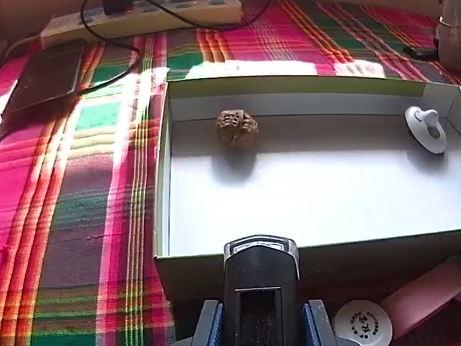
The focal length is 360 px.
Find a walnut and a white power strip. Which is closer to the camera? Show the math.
Walnut: at (237, 129), depth ≈ 22.0 cm
White power strip: at (211, 9), depth ≈ 37.9 cm
Compare the depths: 22.0 < 37.9
Closer to the camera: walnut
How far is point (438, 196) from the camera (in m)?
0.22
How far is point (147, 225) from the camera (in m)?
0.20
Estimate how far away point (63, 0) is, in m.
0.41
